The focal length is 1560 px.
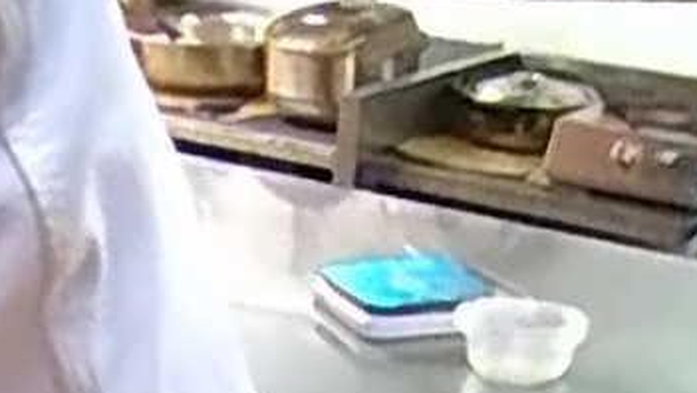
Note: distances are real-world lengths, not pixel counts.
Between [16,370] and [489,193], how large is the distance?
8.359 ft

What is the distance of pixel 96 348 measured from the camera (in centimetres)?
24.8

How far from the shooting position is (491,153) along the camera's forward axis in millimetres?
2896

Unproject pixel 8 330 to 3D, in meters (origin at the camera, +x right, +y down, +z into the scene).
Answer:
(-0.050, 0.020, 0.235)

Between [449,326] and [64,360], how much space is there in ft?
3.905

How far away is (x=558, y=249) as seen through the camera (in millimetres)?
2471

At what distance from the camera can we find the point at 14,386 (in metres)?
0.239

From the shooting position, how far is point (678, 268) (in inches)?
84.06

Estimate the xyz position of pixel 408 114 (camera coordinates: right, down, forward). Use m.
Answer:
(0.115, -0.158, 2.982)

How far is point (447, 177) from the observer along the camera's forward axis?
9.411 feet

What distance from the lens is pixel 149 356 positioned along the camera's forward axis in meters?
0.256

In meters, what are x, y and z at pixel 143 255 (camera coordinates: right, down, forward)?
(-0.033, 0.009, 0.257)

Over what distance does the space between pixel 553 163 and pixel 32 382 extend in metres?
2.670

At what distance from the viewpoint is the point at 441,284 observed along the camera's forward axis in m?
1.465

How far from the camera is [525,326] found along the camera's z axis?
139.3 cm
